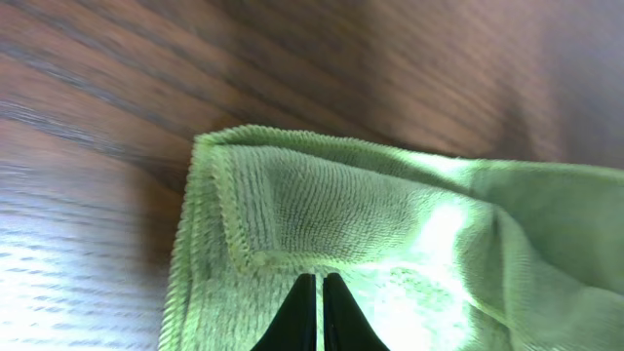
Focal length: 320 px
Query: Could you estimate how far the spot at (112, 196) is from the camera, in meters?
Result: Around 0.10 metres.
Query: The spot at (275, 138) from the spot at (586, 41), distance, in meters?
Result: Around 0.24 metres.
Query: Where along the depth axis is the spot at (342, 194), counting from the camera, in meters?
Result: Around 0.12 metres.
